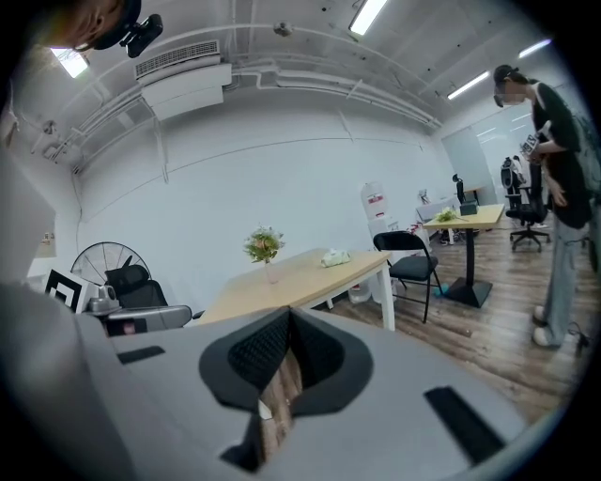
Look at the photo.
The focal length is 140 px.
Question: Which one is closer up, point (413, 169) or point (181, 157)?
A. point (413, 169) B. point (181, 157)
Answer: B. point (181, 157)

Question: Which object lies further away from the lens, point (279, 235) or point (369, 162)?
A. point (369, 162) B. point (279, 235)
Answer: A. point (369, 162)

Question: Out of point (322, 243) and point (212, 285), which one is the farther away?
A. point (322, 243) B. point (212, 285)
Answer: A. point (322, 243)

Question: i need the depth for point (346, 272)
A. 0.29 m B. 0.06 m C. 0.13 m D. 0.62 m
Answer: D. 0.62 m

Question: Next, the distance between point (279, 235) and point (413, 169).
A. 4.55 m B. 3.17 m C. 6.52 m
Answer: B. 3.17 m

